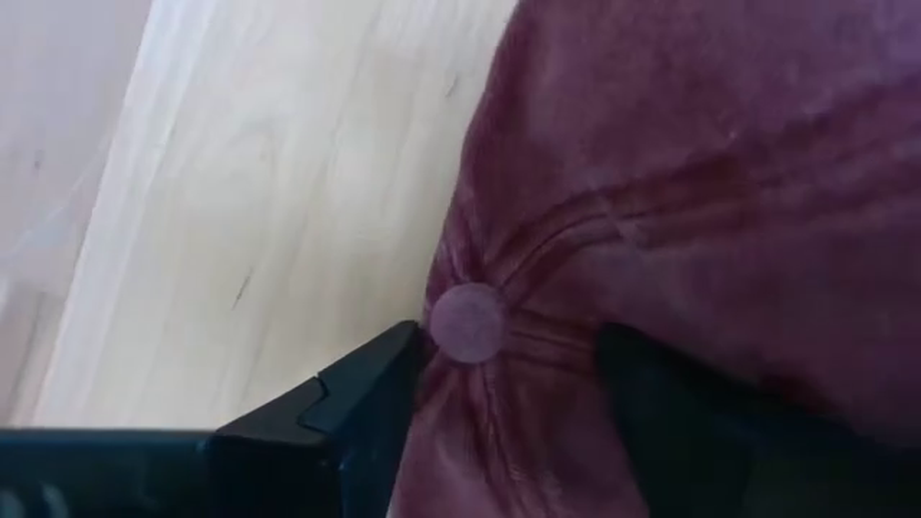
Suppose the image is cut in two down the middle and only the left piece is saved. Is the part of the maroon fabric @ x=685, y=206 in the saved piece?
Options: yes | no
no
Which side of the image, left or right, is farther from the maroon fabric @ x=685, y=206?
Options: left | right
left
